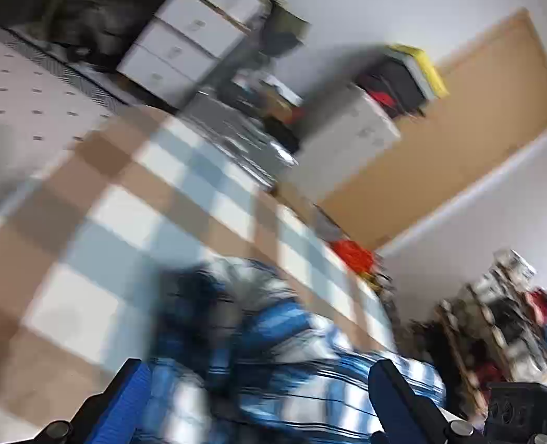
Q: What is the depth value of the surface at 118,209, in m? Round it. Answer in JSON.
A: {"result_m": 0.28}
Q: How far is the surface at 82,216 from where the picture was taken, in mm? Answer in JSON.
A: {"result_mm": 241}
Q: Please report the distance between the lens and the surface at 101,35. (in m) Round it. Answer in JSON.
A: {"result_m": 1.11}
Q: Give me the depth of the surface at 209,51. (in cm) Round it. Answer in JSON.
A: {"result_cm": 118}
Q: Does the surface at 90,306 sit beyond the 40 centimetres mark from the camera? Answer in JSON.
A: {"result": false}
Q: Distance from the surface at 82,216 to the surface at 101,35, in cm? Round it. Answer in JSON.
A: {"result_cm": 136}
